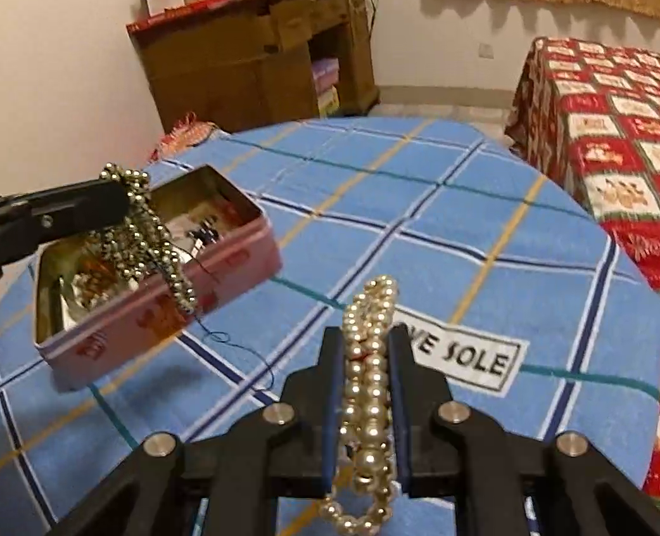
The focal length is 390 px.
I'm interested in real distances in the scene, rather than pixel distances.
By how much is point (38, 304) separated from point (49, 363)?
6.7 centimetres

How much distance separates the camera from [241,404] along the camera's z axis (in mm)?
210

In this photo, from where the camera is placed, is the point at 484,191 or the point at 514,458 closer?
the point at 514,458

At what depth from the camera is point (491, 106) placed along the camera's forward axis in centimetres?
198.1

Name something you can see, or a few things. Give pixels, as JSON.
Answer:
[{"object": "white pearl necklace", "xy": [370, 378]}]

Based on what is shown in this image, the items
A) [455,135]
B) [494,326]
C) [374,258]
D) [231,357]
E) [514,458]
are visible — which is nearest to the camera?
[514,458]

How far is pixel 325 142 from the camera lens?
1.453 ft

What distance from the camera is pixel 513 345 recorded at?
196 millimetres

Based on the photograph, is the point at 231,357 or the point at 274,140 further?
the point at 274,140

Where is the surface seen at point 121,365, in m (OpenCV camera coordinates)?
(-0.150, 0.072, 0.245)

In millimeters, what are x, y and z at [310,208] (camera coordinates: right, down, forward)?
(-18, -53, 345)

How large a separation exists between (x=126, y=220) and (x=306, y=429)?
12.1 centimetres

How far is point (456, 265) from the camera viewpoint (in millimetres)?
255

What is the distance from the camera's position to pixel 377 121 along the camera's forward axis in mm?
460

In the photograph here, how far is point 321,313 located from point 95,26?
4.676ft

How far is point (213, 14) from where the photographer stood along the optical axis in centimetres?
104.2

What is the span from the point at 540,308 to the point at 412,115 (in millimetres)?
2054

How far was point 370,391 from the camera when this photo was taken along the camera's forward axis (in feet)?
0.336
